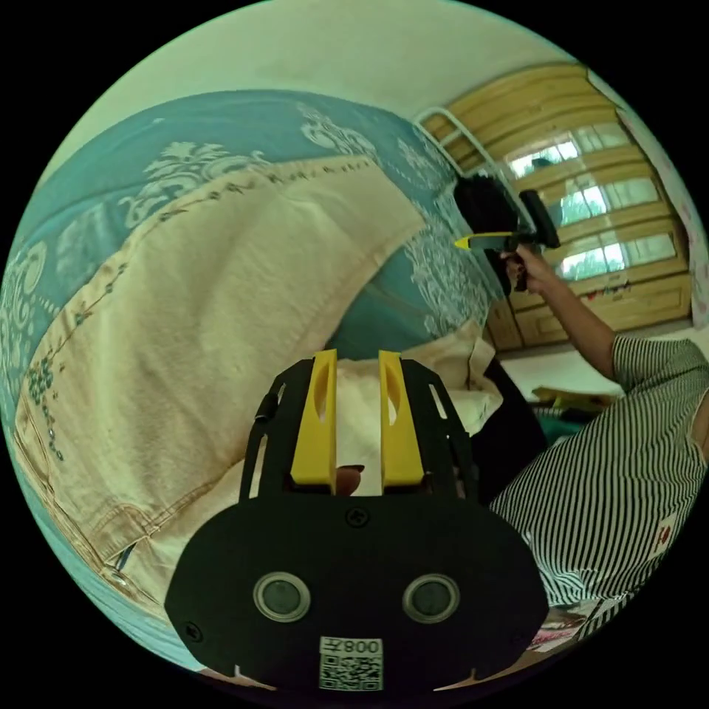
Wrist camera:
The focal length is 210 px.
Camera-to-surface at 218,295 range? In cm, please.
=> 18.8 cm
Let me know whether the surface at 462,299 is farther from the camera than 20 cm. True or false?
=> true
In the actual world, the surface at 497,275 is how far from the surface at 451,304? In cm, please.
=> 33.4 cm
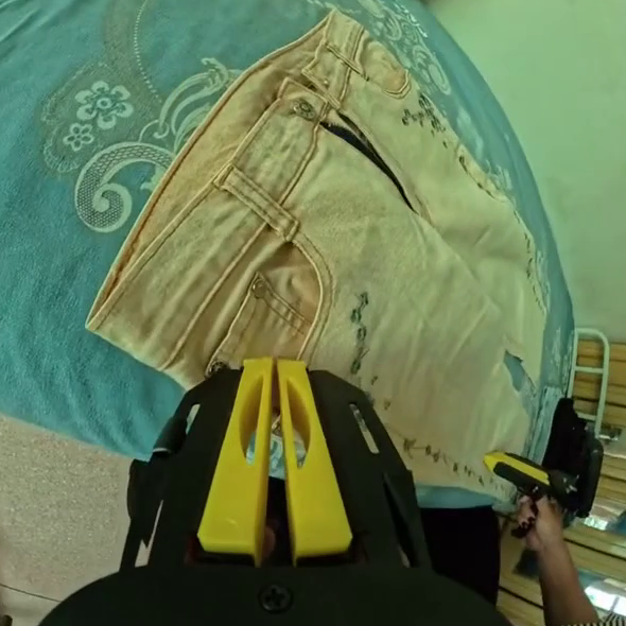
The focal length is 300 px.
Camera-to-surface at 82,258 range? In cm, please.
=> 14.1 cm
Let me know whether the surface at 475,379 is farther from the camera than 90 cm. True or false?
=> false
In the actual world, the surface at 69,210 is how far from the surface at 246,605? In cm, please.
=> 20.4 cm
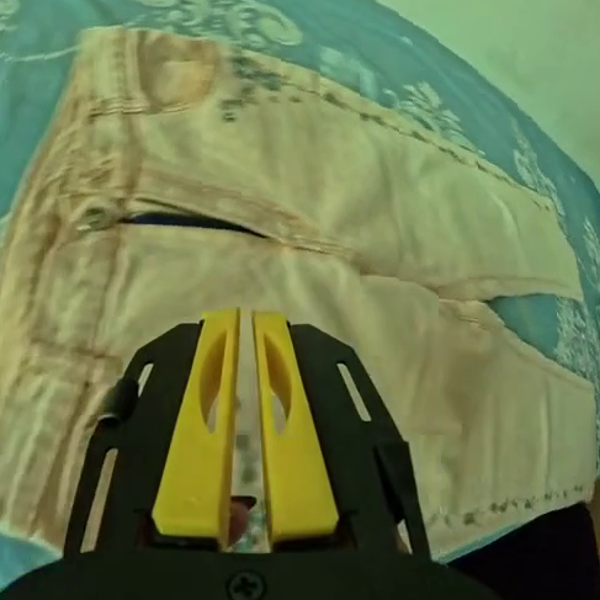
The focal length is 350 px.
Camera-to-surface at 365,283 range? In cm, please.
=> 34.1 cm
Let me know whether the surface at 218,56 is farther from the camera than 65 cm. True or false?
=> false
In the actual world, the surface at 506,418 is how far from the surface at 97,339? In cm, please.
=> 49.1 cm
